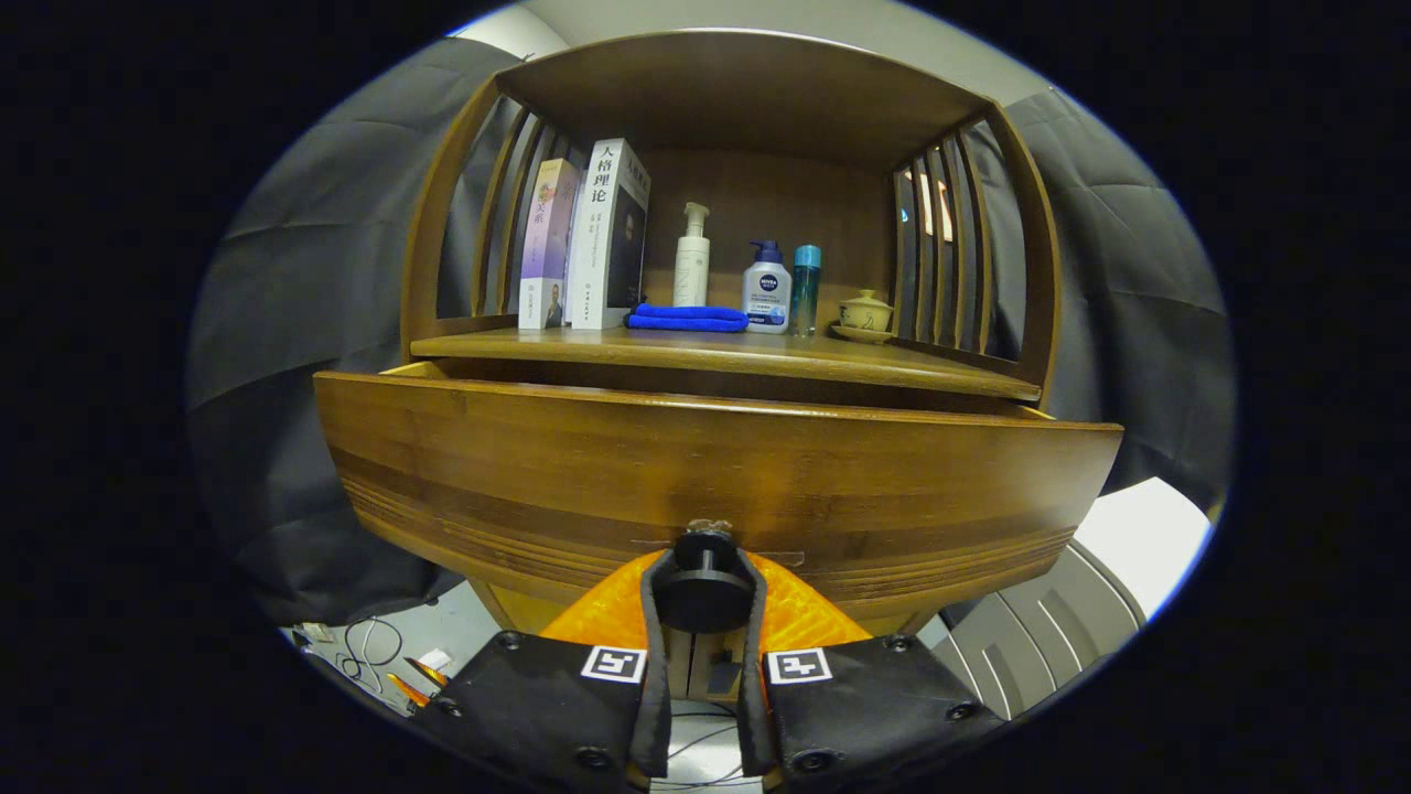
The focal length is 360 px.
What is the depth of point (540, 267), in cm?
32.3
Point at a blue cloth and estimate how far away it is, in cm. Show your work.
Location: (674, 318)
Endpoints: (629, 315), (747, 320)
Span in the image = √((747 - 629)² + (320 - 315)²) = 118 px
Physical span ≈ 13.4 cm
Depth = focal length · physical span / span in the image = 360 · 13.4 / 118 = 40.9 cm
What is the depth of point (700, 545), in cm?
13.6
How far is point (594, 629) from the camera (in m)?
0.08
